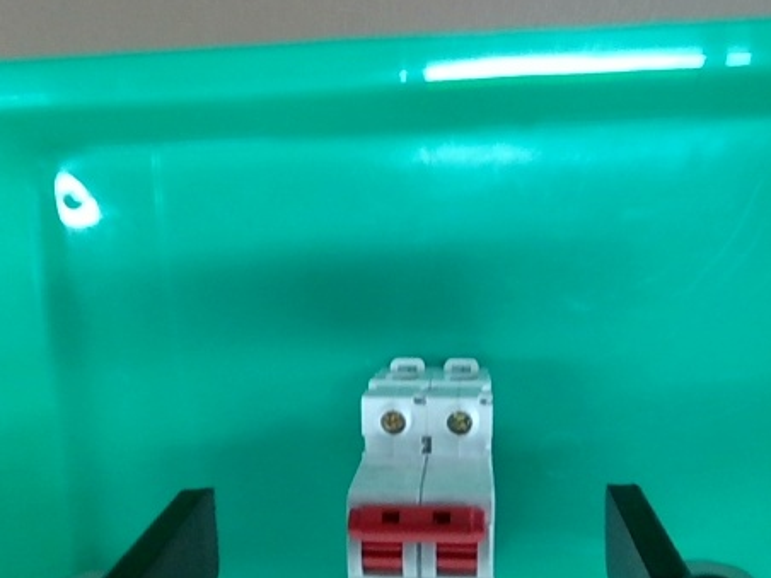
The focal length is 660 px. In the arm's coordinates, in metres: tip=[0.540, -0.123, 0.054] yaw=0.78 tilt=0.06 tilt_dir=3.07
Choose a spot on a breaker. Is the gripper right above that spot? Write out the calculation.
Breaker: pixel (422, 495)
Going straight down, the gripper lands at: (411, 498)
Error right in the picture: about 0.003 m
Error up in the picture: about 0.001 m
Picture right, in the arm's axes = (cos(yaw), sin(yaw)) = (cos(0.78), sin(0.78)) = (0.711, 0.703)
Picture up, in the arm's axes = (-sin(yaw), cos(yaw)) = (-0.703, 0.711)
Move = error right * picture right + error up * picture up = 0.003 * (0.711, 0.703) + 0.001 * (-0.703, 0.711) = (0.001, 0.003) m
New position = tip + move = (0.540, -0.123) + (0.001, 0.003) = (0.541, -0.120) m
Distance to move = sqrt(0.001^2 + 0.003^2) = 0.003 m
Lined up (within 0.02 m)? 0.003 < 0.02, so yes
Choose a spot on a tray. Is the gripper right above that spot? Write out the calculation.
Tray: pixel (707, 242)
Going straight down, the gripper lands at: (411, 498)
Error right in the picture: about 0.092 m
Error up in the picture: about 0.060 m
Picture right, in the arm's axes = (cos(yaw), sin(yaw)) = (cos(0.78), sin(0.78)) = (0.711, 0.703)
Picture up, in the arm's axes = (-sin(yaw), cos(yaw)) = (-0.703, 0.711)
Move = error right * picture right + error up * picture up = 0.092 * (0.711, 0.703) + 0.060 * (-0.703, 0.711) = (0.023, 0.107) m
New position = tip + move = (0.540, -0.123) + (0.023, 0.107) = (0.563, -0.016) m
Distance to move = sqrt(0.023^2 + 0.107^2) = 0.109 m
Lined up (within 0.02 m)? 0.109 >= 0.02, so no
